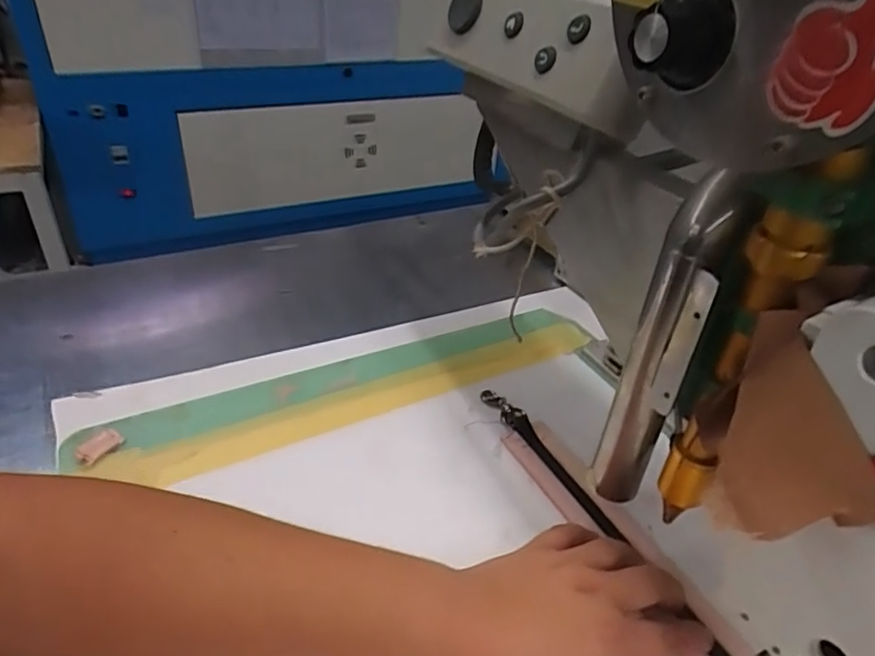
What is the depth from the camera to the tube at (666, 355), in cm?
33.1
